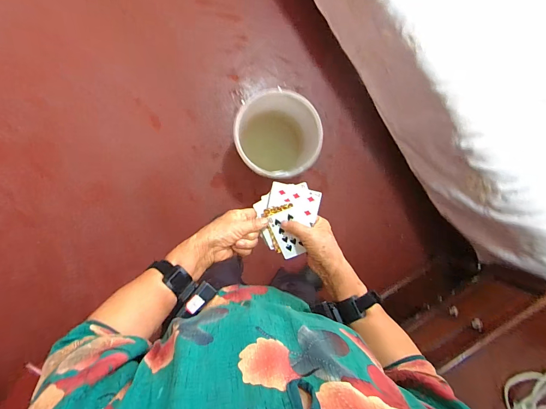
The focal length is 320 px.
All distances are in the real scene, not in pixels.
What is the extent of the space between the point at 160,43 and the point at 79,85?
36.2 cm

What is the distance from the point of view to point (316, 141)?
42.86 inches

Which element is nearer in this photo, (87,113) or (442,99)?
(442,99)

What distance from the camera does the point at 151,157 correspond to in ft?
4.350

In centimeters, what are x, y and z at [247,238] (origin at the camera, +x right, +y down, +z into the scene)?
(-4.4, 6.0, 55.3)

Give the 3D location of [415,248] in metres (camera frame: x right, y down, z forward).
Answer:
(0.629, 0.195, 1.406)

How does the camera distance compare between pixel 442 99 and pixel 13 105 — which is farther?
pixel 13 105

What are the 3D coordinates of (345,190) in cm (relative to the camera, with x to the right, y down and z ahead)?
(35.6, -6.7, 156.0)

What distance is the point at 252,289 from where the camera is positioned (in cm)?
56.4

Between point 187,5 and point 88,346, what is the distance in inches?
51.15

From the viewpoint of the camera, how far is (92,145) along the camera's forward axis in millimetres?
1290

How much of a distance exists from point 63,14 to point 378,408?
1.580m

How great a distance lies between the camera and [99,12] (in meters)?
1.216

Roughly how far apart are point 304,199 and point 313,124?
60.0 cm

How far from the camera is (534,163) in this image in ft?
3.797

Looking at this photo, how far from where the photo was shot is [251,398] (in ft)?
0.843

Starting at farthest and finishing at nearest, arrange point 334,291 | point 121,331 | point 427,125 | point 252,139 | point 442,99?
point 252,139 → point 427,125 → point 442,99 → point 334,291 → point 121,331

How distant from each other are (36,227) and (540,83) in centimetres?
195.9

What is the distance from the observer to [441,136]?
3.299 feet

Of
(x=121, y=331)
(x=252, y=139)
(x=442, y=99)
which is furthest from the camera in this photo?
(x=252, y=139)

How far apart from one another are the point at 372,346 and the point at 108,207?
1.174m

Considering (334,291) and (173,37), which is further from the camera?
(173,37)

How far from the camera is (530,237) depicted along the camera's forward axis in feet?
3.124
